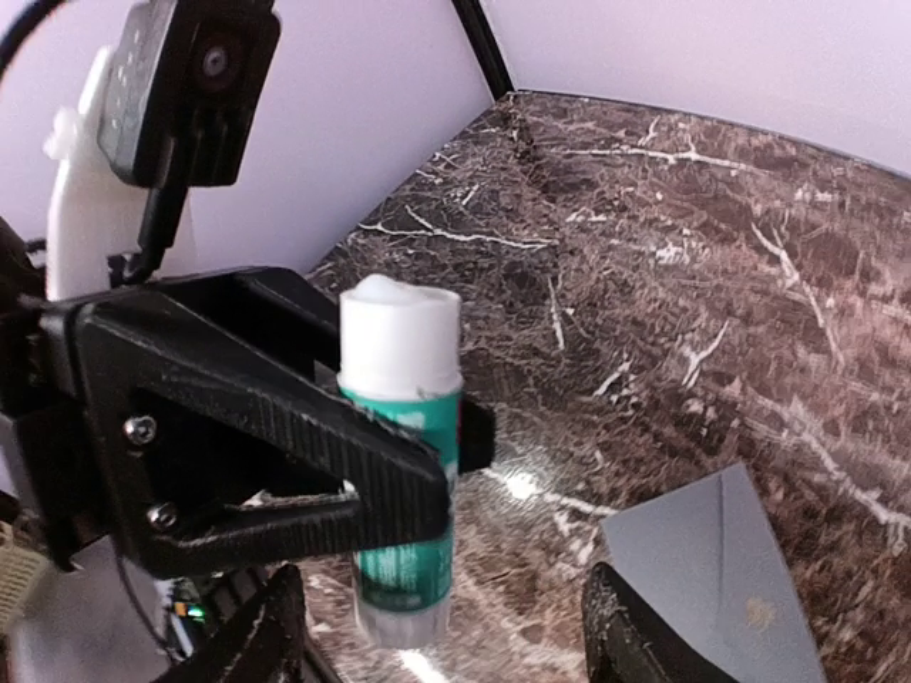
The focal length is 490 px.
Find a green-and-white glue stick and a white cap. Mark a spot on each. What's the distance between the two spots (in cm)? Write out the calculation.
Green-and-white glue stick: at (400, 373), depth ≈ 8.1 cm
White cap: at (400, 327), depth ≈ 8.0 cm
Gap in the image plane ≈ 0.8 cm
Depth gap = 8.1 - 8.0 = 0.1 cm
Distance = sqrt(gap in the image plane^2 + depth gap^2) = sqrt(0.8^2 + 0.1^2) = 0.8 cm
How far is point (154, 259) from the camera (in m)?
0.113
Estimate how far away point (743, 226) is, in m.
0.401
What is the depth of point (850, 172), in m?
0.377
